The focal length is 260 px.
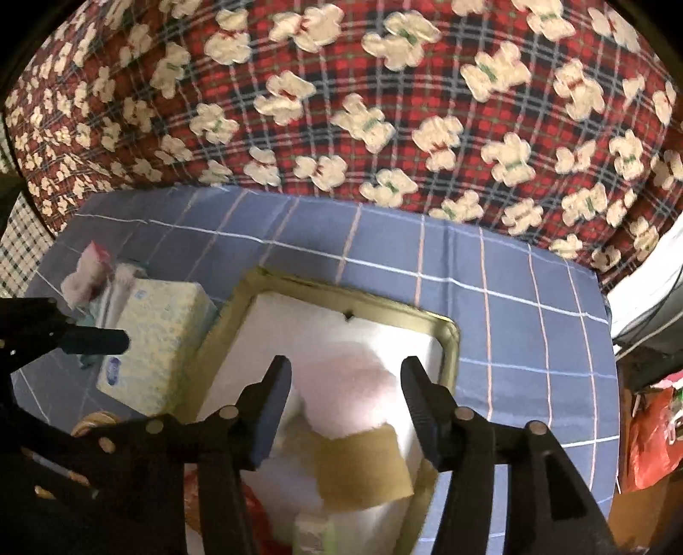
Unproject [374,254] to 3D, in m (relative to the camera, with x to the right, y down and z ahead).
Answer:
(0.036, -0.047, 0.312)

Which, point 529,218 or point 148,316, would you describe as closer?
point 148,316

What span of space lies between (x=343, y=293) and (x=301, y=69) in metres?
0.25

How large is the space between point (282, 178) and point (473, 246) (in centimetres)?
29.3

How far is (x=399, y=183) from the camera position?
33.0 cm

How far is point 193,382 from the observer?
0.18 meters

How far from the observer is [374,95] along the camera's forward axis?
228 mm

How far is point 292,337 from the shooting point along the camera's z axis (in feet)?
0.79

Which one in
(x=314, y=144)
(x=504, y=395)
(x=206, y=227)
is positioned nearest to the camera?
(x=504, y=395)

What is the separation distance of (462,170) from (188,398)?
0.39m

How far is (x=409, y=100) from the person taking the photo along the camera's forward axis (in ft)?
0.74

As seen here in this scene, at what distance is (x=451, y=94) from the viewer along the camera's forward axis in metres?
0.21

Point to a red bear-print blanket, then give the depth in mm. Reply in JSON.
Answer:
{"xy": [342, 107], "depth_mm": 245}

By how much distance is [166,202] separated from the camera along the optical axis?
0.36 metres

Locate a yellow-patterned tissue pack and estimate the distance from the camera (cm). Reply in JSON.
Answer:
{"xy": [158, 342], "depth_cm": 18.0}

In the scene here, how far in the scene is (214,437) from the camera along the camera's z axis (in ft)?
0.21

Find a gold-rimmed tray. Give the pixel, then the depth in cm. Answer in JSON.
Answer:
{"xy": [453, 342], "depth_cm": 20.5}

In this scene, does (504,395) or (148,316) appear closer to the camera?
(148,316)

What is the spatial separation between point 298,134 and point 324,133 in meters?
0.03

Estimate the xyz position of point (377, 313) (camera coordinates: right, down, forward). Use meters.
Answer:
(0.030, 0.018, 0.241)
